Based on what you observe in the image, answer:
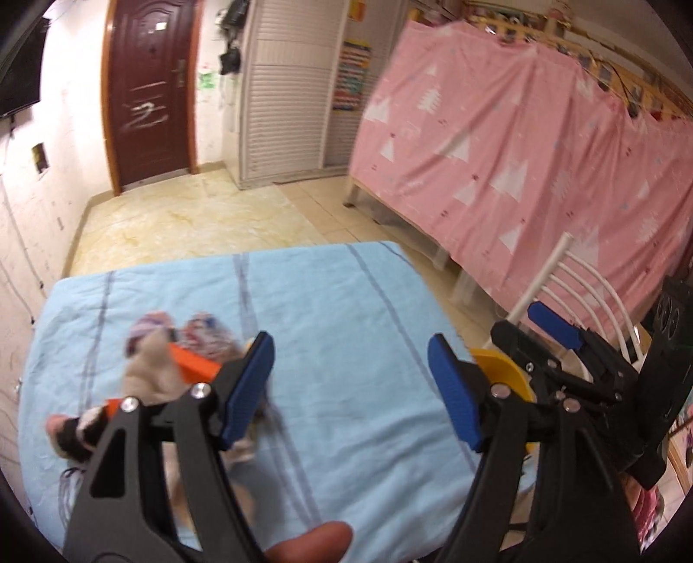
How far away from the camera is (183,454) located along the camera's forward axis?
4.5 cm

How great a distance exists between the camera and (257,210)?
1.807 m

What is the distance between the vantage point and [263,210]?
1.822 m

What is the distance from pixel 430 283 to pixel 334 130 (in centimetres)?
162.2

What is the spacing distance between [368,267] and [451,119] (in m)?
1.311

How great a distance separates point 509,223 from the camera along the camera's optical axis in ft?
3.667

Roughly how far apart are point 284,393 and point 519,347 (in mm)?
198

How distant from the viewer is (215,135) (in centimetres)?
203.3

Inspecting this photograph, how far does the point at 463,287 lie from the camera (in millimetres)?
1365

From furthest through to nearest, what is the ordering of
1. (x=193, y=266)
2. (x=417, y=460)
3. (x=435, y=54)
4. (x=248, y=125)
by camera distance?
(x=248, y=125), (x=435, y=54), (x=193, y=266), (x=417, y=460)

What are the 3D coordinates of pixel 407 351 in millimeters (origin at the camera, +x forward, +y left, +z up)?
(285, -64, -86)

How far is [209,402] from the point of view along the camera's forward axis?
0.221 feet

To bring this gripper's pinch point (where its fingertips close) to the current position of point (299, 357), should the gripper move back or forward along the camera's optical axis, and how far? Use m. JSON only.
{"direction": "forward", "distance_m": 0.127}

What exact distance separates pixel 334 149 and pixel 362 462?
250.6 cm

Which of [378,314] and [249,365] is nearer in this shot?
[249,365]

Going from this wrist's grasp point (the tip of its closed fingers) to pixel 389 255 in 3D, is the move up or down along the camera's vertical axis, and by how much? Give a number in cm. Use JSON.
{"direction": "up", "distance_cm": 6.3}

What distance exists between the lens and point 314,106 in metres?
1.867

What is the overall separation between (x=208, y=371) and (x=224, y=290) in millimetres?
136

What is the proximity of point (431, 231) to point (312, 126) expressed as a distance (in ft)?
4.486

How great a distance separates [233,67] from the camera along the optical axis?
1.292m

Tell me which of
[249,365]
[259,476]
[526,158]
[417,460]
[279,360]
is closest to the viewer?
[249,365]

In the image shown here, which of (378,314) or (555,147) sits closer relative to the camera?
(378,314)

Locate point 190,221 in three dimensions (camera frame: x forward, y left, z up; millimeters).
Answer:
(1589, 1110, 362)

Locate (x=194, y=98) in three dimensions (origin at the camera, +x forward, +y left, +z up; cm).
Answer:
(165.3, 135.6, 152.5)

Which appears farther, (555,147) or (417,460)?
(555,147)

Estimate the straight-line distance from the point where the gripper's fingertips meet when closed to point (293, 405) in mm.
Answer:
131

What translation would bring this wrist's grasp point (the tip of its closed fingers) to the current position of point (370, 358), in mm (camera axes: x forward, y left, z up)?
(141, -21, -54)
